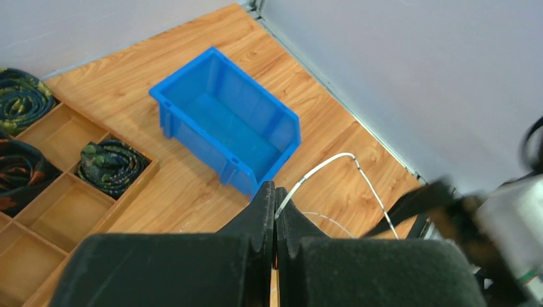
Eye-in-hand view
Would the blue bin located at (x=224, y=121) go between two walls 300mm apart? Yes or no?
yes

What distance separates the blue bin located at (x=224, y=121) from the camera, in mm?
Somewhere near 571mm.

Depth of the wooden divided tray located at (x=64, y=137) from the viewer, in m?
Depth: 0.452m.

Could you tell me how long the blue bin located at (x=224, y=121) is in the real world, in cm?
24.4cm or so.

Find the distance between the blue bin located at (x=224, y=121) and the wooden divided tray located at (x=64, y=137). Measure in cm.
Roughly 27.4cm.

